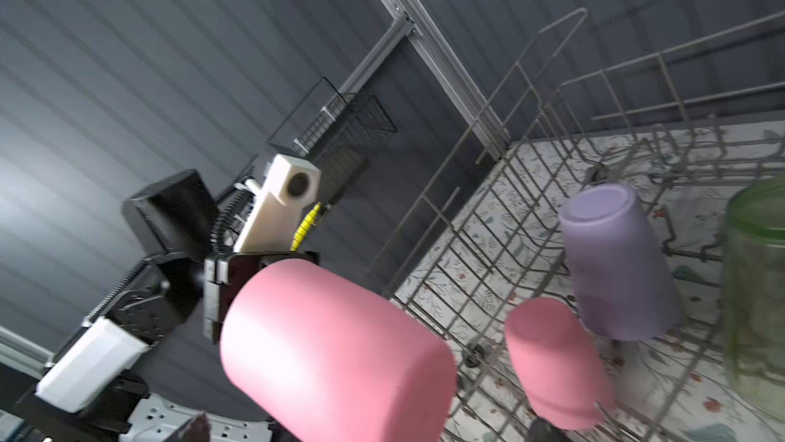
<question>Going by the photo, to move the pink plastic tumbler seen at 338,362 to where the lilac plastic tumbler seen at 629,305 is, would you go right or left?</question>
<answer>Right</answer>
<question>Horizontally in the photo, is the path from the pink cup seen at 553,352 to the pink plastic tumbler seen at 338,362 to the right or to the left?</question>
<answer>Left</answer>
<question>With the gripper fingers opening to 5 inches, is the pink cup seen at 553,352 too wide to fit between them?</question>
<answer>Nope</answer>
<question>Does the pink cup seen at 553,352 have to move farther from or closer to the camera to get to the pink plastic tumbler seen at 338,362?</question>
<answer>Closer</answer>
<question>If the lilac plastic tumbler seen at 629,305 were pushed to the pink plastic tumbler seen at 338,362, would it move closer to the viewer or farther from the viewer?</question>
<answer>Closer</answer>
